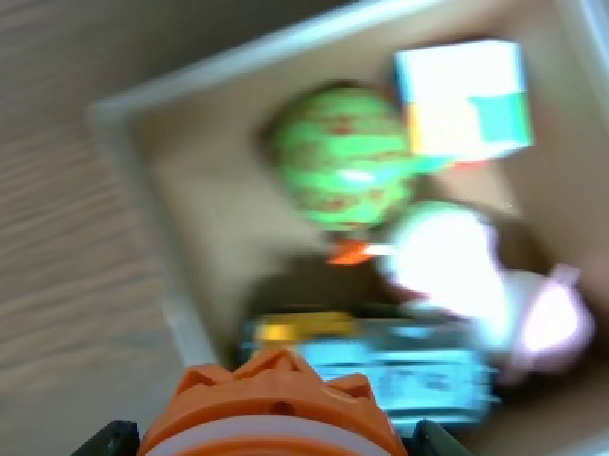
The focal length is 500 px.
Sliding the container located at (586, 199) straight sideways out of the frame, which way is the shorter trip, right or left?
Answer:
right
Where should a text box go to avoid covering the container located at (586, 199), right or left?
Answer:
left
